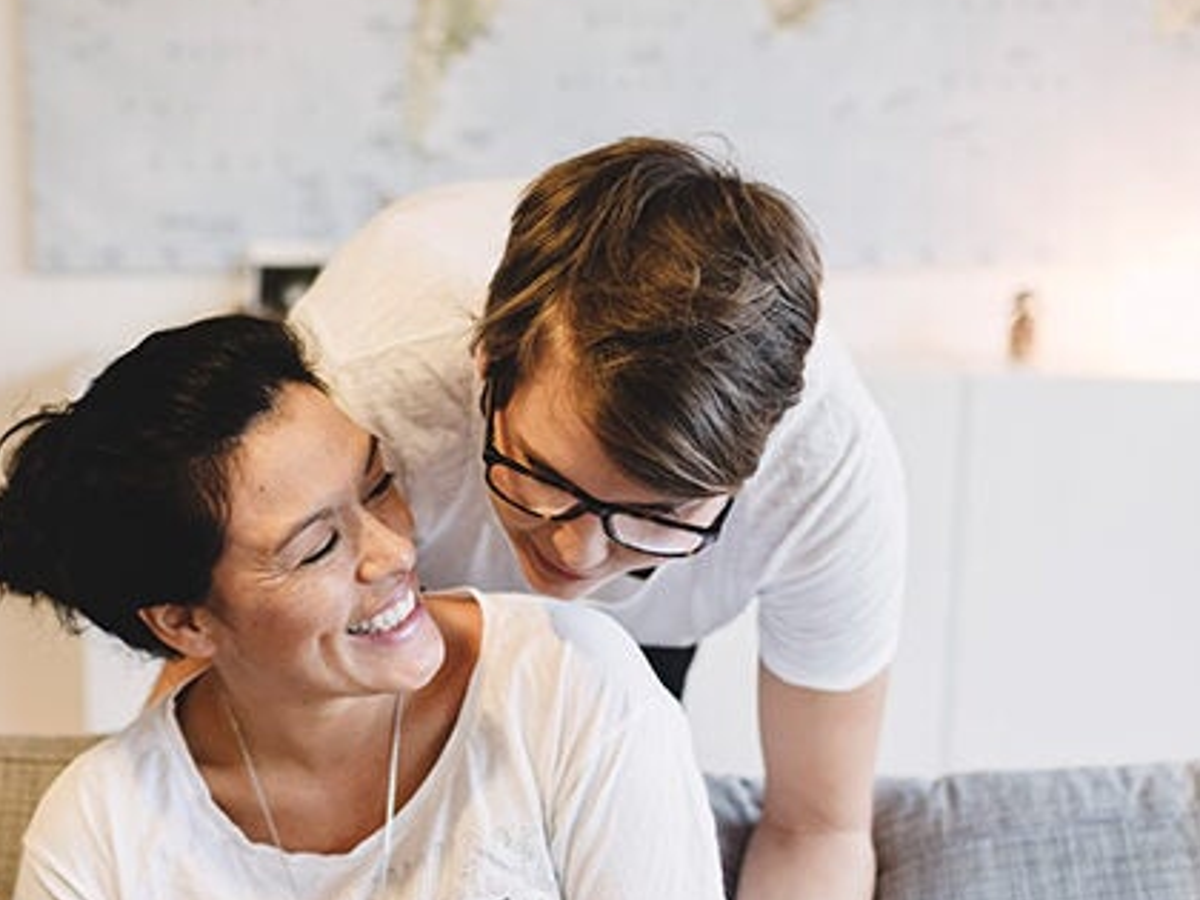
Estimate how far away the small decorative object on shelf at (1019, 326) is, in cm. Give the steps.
Edges: (1024, 288), (1018, 365)
True size ≈ 11.8 cm
Size in pixels = √((1024 − 1018)² + (365 − 288)²) = 77 px
Focal length ≈ 2260 px
Distance from the camera = focal length × true size ÷ size in pixels = 2260 × 11.8 ÷ 77 = 346.3 cm
